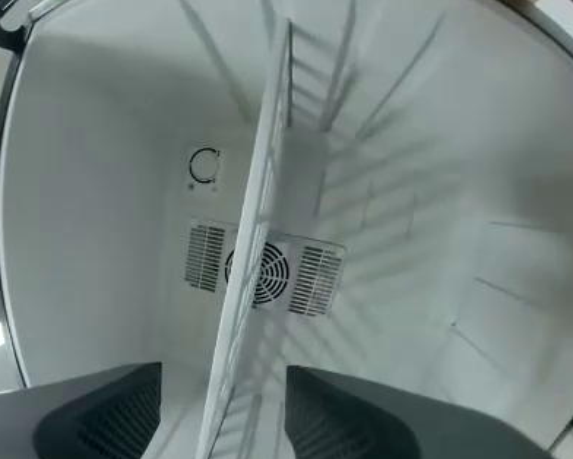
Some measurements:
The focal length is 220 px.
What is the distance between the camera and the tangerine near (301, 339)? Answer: Can't see any tangerine.
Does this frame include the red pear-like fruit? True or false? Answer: False.
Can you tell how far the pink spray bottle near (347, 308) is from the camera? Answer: No pink spray bottle in this image.
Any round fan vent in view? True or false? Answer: True.
